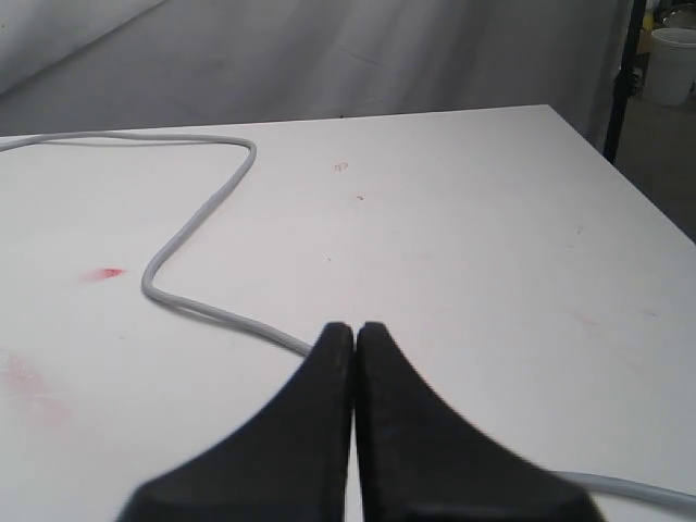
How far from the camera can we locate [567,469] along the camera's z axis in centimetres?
28.1

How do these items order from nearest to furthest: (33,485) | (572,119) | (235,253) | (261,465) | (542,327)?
(261,465)
(33,485)
(542,327)
(235,253)
(572,119)

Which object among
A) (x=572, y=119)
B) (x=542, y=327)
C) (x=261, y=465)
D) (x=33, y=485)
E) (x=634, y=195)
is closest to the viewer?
(x=261, y=465)

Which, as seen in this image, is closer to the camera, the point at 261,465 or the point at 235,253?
the point at 261,465

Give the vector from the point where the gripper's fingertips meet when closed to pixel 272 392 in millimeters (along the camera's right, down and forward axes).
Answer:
(-47, 60, 205)

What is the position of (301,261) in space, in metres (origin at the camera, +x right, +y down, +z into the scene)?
(-0.037, 0.019, 0.434)

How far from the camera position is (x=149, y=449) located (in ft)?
0.968

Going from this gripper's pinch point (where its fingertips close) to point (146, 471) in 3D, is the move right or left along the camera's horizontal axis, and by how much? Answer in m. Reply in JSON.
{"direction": "left", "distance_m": 0.107}

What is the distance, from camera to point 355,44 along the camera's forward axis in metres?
0.917

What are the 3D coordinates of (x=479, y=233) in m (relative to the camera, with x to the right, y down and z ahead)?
(0.114, -0.004, 0.462)

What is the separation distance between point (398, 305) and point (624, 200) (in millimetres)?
259

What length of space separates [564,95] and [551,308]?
753mm

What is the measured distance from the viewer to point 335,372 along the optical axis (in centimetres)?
9.2

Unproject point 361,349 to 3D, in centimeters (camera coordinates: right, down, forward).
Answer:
(0.3, 2.1, 10.2)

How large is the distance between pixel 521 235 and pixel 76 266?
36.8 cm

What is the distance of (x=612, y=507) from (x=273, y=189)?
15.03 inches

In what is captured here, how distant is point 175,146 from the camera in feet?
2.048

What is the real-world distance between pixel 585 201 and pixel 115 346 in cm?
41.4

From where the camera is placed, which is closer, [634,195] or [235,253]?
[235,253]

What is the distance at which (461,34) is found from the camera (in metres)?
0.931

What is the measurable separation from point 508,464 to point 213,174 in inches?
20.94

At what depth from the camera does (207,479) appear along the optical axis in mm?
58

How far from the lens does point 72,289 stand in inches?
16.19

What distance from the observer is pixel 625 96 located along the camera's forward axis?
93.9 cm

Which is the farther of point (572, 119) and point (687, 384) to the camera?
point (572, 119)

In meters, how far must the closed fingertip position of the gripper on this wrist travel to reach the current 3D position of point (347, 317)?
0.260

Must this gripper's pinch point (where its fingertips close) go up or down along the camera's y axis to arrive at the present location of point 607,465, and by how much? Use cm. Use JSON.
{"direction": "down", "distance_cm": 8.5}
